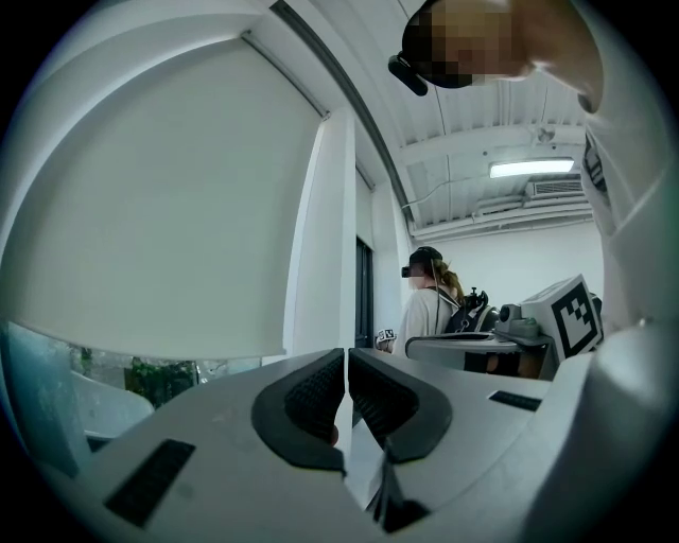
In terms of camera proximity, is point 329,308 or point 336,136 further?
point 336,136

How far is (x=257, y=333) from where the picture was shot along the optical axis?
0.394 metres

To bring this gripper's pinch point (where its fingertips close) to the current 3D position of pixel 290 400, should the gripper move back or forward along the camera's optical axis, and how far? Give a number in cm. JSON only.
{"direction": "back", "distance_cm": 5.5}

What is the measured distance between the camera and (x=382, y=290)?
1179 mm

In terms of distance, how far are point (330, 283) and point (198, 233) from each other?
14.21 inches

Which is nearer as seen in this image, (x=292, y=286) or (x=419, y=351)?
(x=419, y=351)

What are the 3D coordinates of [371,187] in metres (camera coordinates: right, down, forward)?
(0.291, -0.823, 1.452)

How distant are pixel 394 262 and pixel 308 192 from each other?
2.687ft

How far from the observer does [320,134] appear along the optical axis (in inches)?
30.25

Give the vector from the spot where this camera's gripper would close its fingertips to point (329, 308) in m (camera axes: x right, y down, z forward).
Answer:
(-0.043, 0.051, 0.329)

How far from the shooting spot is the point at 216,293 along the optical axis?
31.8cm

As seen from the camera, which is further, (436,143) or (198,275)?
(436,143)

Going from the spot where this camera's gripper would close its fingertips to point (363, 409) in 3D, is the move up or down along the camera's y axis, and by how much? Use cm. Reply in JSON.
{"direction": "down", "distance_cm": 3.3}

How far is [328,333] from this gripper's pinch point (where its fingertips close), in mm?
334

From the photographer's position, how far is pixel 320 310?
451 mm

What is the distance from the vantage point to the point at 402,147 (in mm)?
1283

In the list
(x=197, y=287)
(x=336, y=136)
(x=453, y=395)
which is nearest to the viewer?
(x=453, y=395)

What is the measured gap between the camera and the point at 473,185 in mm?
1569

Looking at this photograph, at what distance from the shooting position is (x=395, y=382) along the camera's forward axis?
0.203ft

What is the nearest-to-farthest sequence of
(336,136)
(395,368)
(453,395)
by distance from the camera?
(453,395) → (395,368) → (336,136)

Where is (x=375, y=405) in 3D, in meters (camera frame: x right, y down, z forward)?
(0.018, 0.074, 0.072)

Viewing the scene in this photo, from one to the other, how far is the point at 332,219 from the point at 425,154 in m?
1.440

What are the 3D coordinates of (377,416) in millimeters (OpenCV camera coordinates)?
(19, 81, 70)

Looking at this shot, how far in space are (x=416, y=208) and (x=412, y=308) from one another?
71.70 inches

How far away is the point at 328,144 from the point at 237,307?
83.3cm

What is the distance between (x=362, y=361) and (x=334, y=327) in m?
0.345

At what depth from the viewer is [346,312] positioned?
443 mm
